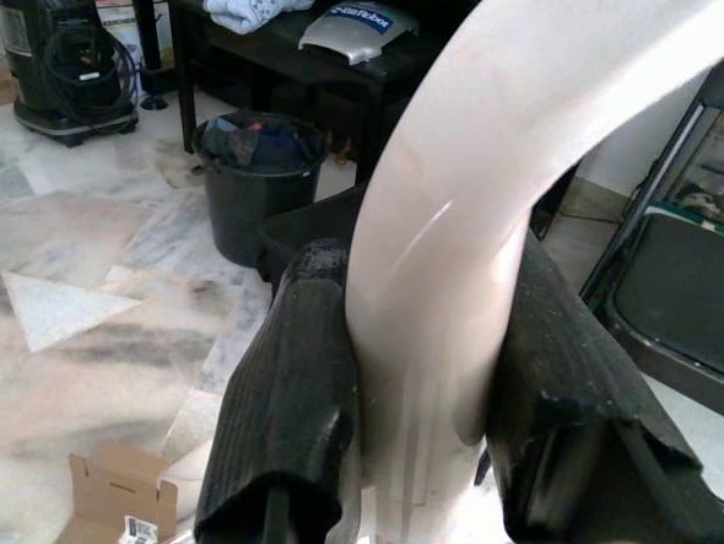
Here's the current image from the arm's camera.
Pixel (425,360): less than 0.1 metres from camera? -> yep
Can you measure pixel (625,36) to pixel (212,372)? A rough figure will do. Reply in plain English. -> 0.89 metres or so.
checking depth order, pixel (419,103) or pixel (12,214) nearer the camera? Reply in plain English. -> pixel (419,103)
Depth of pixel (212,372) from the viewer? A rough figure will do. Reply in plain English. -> 0.88 metres from the camera.
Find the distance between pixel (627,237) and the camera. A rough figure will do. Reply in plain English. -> I'd estimate 0.75 metres.
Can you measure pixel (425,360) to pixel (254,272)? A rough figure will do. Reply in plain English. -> I get 1.05 metres.
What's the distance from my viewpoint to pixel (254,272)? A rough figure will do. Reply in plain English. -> That's 1.08 metres.
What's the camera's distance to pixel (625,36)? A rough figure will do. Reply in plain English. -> Approximately 0.07 metres.
